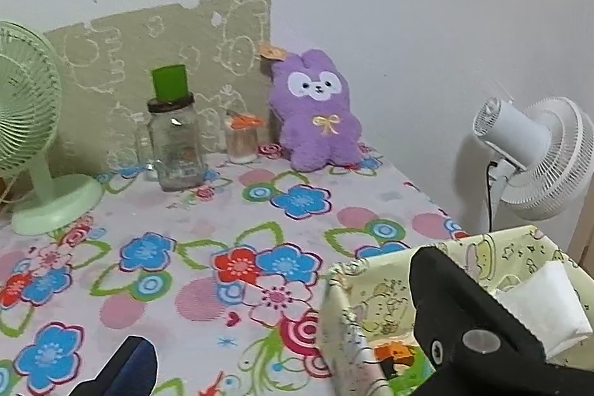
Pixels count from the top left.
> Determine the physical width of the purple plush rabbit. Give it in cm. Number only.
11.7
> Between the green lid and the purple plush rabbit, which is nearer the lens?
green lid
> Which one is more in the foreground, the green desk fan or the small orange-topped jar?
green desk fan
